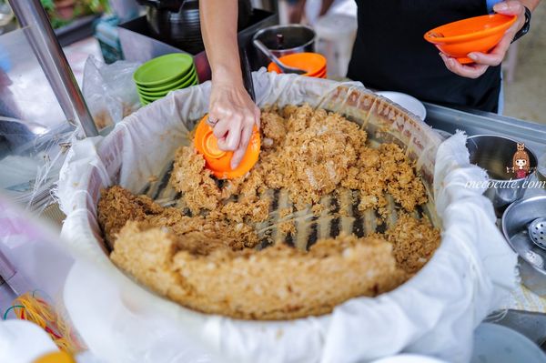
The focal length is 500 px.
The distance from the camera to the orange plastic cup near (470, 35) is 0.722 meters.
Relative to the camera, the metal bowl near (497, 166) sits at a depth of 0.841 meters.
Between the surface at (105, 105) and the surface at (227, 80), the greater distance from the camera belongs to the surface at (105, 105).
